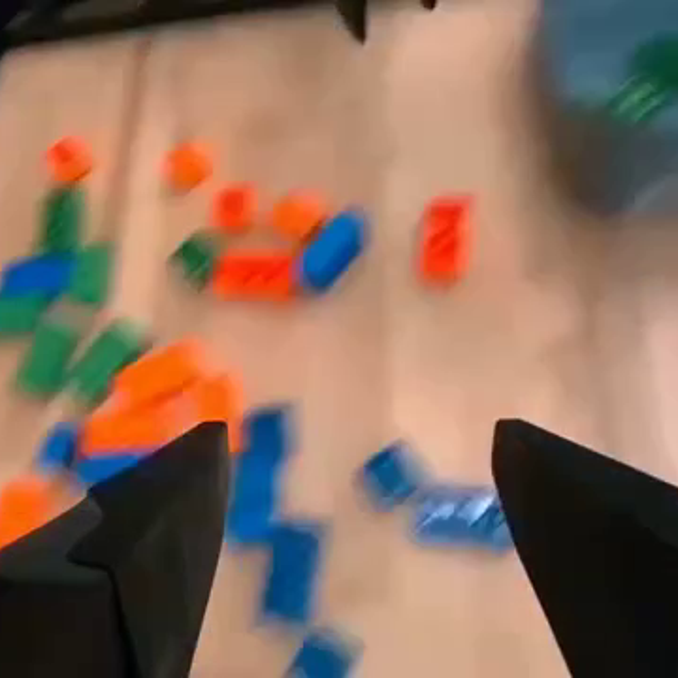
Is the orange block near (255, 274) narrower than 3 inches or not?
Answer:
yes
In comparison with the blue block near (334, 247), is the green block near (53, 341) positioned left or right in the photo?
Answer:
left
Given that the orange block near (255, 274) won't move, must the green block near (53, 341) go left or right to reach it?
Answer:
right
